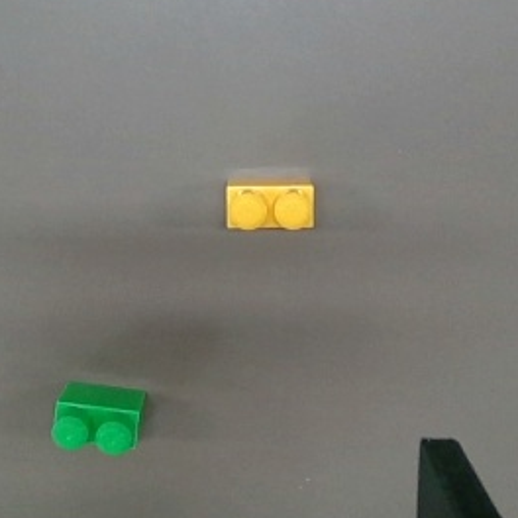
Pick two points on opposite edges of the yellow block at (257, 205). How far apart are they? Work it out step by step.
Real size ≈ 5.9 cm
Opposite edges: (228, 205), (312, 205)
Apparent size = 312 - 228 = 84 px
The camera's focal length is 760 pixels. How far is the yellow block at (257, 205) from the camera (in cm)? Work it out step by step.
Distance = focal length * real size / apparent size = 760 * 5.9 / 84 = 53.4 cm
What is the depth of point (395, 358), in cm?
59.8
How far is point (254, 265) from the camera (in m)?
0.587
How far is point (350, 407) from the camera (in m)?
0.603
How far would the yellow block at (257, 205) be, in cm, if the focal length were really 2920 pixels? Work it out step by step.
Distance = focal length * real size / apparent size = 2920 * 5.9 / 84 = 205.1 cm
